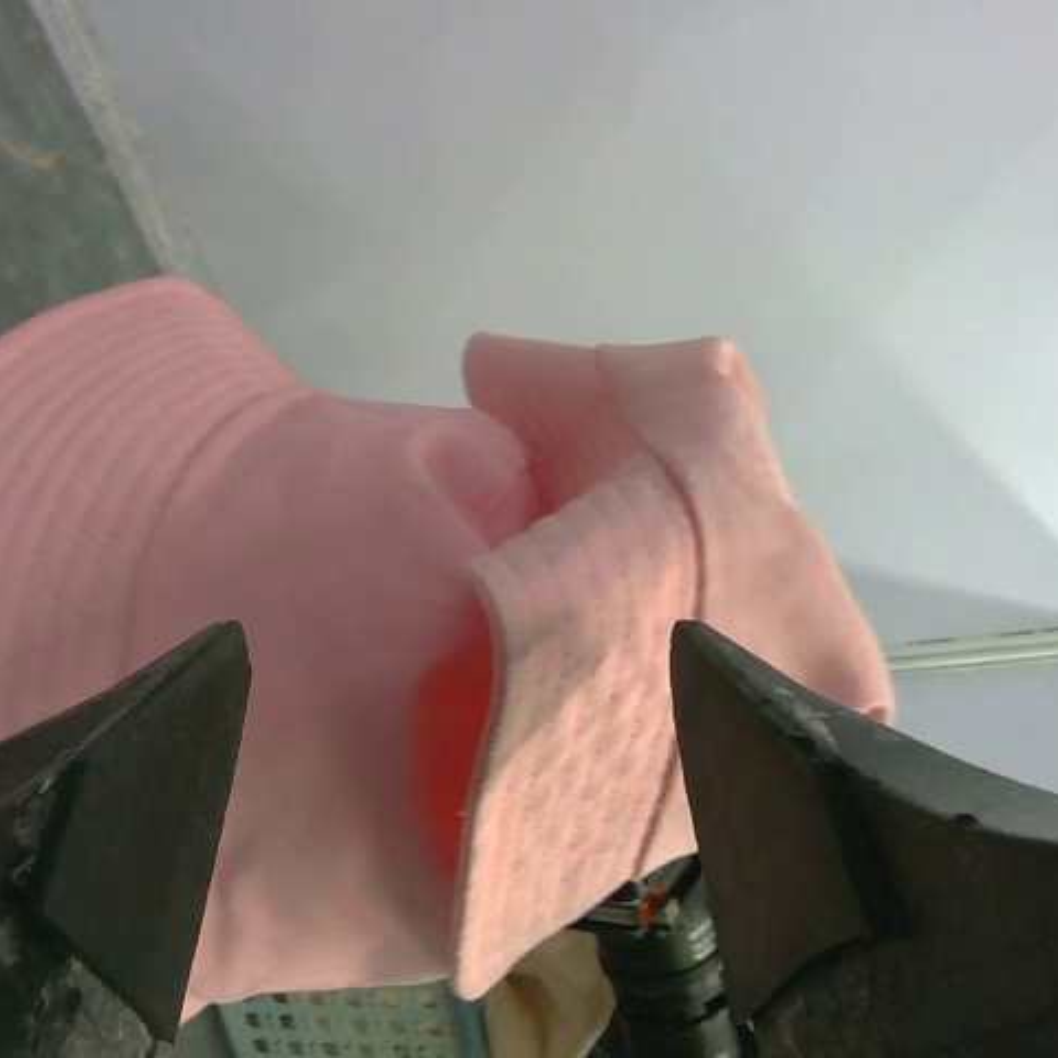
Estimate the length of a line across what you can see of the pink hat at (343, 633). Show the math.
Actual size ≈ 15.9 cm
Opposite edges: (305, 987), (369, 405)
Size in the image = √((369 − 305)² + (987 − 405)²) = 586 px
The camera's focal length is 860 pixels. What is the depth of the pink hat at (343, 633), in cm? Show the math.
Depth = focal length × actual size / size in the image = 860 × 15.9 / 586 = 23.3 cm
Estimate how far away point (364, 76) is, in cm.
50.4
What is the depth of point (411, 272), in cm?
60.2
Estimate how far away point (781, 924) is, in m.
0.096
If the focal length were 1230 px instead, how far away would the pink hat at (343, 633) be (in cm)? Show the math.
Depth = focal length × actual size / size in the image = 1230 × 15.9 / 586 = 33.4 cm
